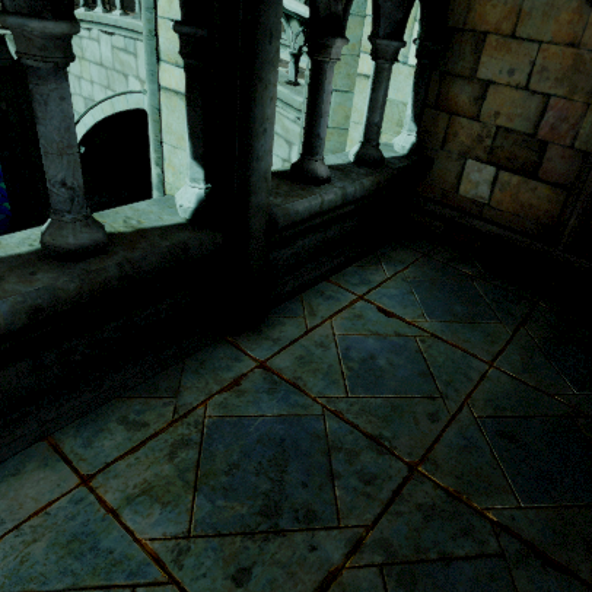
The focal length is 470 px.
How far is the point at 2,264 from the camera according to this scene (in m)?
2.77

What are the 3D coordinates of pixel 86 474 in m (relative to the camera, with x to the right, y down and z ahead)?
(-1.15, 0.99, 2.83)

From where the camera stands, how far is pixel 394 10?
13.5 feet

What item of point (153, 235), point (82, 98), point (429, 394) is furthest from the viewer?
point (82, 98)

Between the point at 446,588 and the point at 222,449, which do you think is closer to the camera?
the point at 446,588

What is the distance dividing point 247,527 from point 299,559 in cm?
33

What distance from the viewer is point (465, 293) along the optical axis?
479 centimetres

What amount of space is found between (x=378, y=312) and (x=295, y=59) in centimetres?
480

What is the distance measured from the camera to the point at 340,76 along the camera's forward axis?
6.01 metres

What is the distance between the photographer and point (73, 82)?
11.3 m

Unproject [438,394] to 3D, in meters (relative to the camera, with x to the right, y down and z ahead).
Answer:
(1.11, 0.75, 3.53)

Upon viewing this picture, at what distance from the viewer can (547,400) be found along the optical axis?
140 inches

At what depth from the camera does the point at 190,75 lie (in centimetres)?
300

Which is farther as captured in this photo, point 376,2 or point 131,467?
point 376,2

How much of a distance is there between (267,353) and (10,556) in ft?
6.26

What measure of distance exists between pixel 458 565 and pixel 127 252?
260 centimetres

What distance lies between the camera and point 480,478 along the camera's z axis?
9.63 ft

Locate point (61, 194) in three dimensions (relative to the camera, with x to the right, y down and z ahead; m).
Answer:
(-1.28, -0.57, 2.71)

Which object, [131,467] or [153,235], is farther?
[153,235]

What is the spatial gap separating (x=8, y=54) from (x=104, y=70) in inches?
109

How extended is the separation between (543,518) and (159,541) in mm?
2177

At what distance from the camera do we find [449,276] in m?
5.07

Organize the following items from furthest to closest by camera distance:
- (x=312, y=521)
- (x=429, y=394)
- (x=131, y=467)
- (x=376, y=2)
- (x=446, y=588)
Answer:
(x=376, y=2) > (x=429, y=394) > (x=131, y=467) > (x=312, y=521) > (x=446, y=588)
